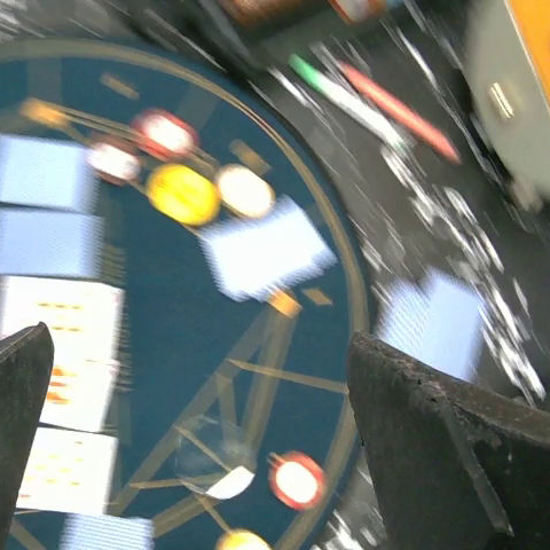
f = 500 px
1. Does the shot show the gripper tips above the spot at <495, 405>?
Yes.
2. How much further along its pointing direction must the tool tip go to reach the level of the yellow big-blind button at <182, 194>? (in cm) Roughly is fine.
Approx. 28 cm.
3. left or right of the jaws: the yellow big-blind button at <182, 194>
Left.
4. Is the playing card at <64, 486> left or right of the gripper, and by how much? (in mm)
Left by 112 mm.
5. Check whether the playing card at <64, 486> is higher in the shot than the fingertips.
No.
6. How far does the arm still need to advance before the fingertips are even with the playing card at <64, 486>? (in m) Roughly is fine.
Approx. 0.05 m.
